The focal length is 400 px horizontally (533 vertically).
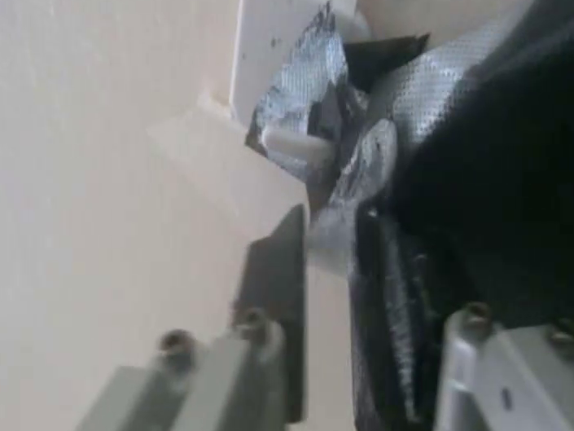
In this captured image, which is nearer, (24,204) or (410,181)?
(410,181)

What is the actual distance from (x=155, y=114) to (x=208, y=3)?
54 millimetres

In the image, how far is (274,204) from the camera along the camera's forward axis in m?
0.190

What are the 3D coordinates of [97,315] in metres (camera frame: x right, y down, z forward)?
(-0.135, 0.054, 0.287)

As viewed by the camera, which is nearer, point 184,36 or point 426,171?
point 426,171

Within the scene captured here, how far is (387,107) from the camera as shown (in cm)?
11.1

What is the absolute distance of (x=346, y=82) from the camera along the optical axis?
11.7 centimetres

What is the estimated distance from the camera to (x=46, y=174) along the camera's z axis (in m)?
0.251

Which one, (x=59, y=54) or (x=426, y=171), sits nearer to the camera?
(x=426, y=171)

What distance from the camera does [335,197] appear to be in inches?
4.66

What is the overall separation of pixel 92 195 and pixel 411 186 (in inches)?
7.86

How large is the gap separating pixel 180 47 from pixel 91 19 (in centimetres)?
5.0

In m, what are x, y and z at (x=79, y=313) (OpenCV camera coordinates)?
(-0.151, 0.054, 0.295)

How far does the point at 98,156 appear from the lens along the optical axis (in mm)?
225

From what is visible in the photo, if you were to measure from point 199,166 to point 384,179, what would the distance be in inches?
4.44

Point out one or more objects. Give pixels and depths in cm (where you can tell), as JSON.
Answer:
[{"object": "hook", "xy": [295, 142], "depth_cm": 11.5}, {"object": "trash bag", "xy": [393, 345]}]

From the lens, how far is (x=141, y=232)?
23.5 cm

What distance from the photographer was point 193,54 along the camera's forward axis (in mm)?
174
